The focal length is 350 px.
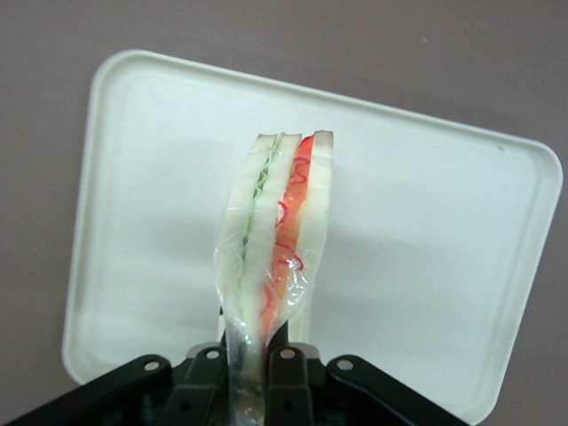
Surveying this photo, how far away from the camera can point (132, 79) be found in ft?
0.831

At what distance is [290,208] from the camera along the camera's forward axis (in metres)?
0.147

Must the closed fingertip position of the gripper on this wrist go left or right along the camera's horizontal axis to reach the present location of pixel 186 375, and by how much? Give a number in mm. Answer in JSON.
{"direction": "left", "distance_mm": 19}

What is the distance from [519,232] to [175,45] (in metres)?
0.326

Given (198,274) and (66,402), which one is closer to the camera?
(66,402)

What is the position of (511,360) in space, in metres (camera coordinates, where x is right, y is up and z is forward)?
(0.213, -0.135, 0.323)

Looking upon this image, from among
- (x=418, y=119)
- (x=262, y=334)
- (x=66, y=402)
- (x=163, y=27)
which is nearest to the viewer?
(x=66, y=402)

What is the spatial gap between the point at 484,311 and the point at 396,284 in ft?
0.294

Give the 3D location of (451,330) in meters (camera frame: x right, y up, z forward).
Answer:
(0.150, -0.103, 0.311)

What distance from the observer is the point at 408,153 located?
0.283 metres

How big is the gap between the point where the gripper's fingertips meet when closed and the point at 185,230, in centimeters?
13.7

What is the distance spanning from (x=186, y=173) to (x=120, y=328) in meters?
0.139

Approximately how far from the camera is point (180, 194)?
27.0cm

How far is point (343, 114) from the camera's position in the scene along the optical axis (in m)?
0.273

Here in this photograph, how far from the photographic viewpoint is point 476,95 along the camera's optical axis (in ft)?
0.924

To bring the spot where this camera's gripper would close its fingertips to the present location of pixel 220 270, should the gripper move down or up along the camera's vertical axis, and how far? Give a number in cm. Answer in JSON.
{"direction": "up", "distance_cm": 3.2}

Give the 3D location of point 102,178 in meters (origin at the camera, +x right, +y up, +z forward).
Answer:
(-0.141, 0.030, 0.262)

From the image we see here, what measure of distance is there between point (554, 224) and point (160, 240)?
0.342m

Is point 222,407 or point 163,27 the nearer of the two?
point 222,407

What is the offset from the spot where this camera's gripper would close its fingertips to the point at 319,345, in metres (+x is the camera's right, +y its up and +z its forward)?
(0.041, -0.059, 0.136)

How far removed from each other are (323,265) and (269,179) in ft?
0.492

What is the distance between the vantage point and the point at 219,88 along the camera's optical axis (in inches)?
10.26

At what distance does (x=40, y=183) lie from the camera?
261 millimetres

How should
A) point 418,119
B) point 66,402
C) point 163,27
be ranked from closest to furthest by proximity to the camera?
1. point 66,402
2. point 163,27
3. point 418,119

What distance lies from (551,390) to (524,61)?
0.306 m

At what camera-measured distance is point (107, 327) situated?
28.0cm

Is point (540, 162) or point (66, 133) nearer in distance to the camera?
point (66, 133)
